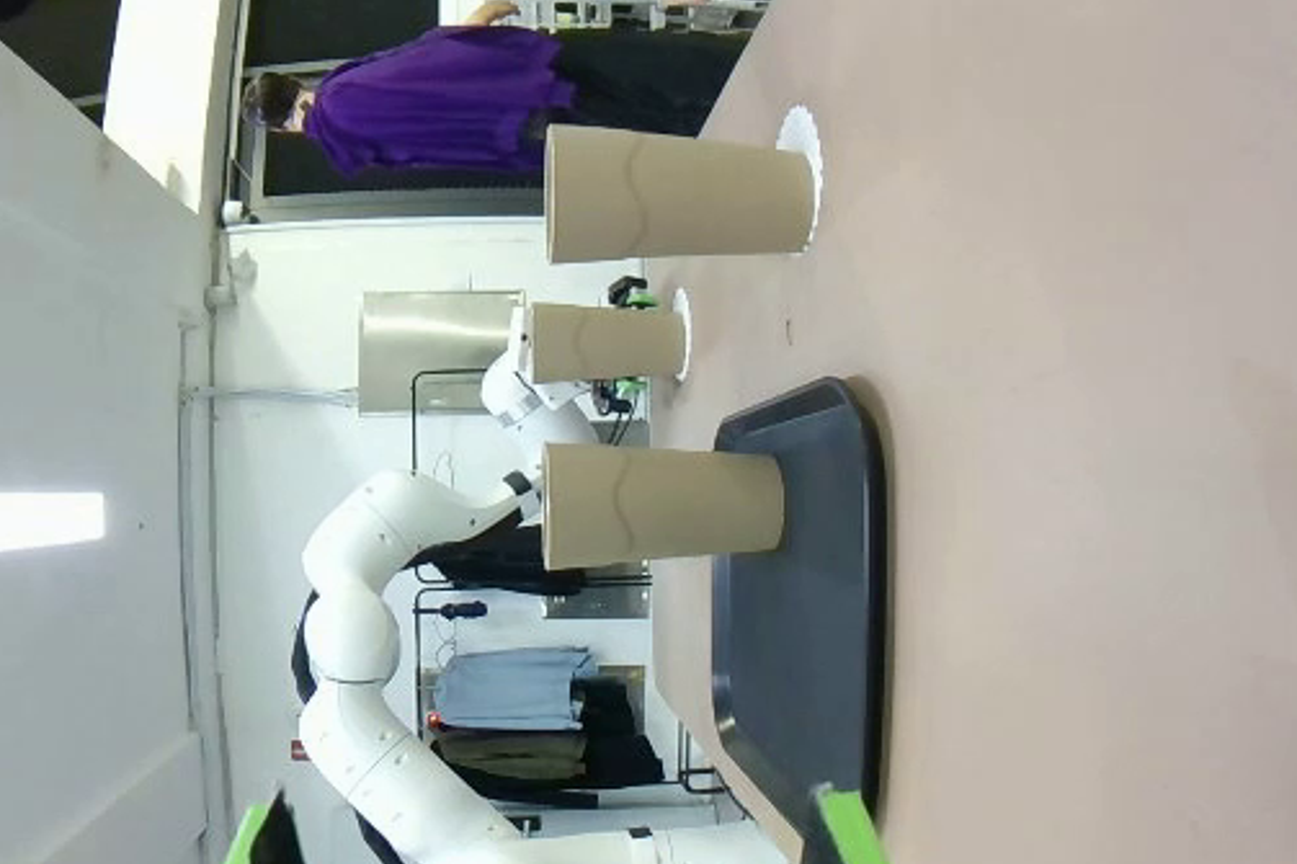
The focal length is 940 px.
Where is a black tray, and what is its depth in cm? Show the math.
Pixel: (800, 607)
Edges: (799, 390), (799, 824)
Size in the image = 824 - 390 = 434 px
Actual size: about 26.0 cm
Distance from the camera = focal length * actual size / size in the image = 940 * 26.0 / 434 = 56.3 cm
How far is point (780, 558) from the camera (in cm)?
60.5
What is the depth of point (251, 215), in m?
4.172
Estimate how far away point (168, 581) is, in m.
3.930
